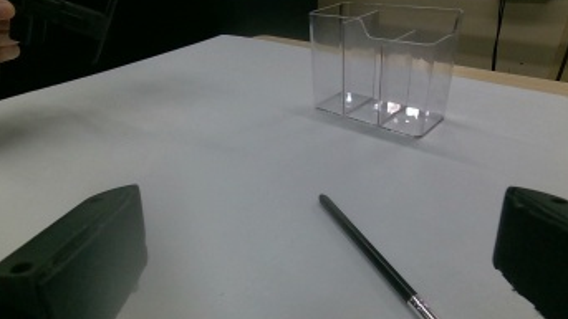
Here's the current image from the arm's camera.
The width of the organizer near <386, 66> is 5 in.
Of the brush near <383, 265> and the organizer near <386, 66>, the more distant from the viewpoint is the organizer.
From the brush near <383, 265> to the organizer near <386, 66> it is 7 in.
